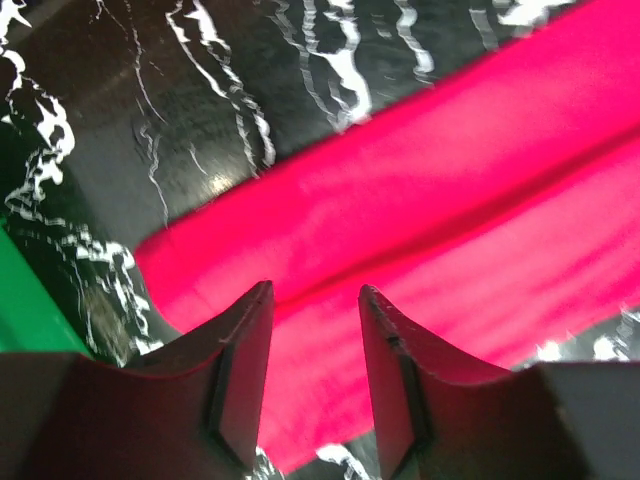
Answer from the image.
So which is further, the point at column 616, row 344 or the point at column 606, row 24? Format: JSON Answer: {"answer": "point at column 616, row 344"}
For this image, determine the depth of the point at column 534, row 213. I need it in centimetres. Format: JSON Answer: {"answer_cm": 23}
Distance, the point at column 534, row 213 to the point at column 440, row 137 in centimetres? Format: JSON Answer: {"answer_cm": 7}
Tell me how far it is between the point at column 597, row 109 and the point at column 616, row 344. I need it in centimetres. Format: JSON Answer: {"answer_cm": 17}
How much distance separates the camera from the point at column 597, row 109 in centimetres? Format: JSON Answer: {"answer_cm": 21}
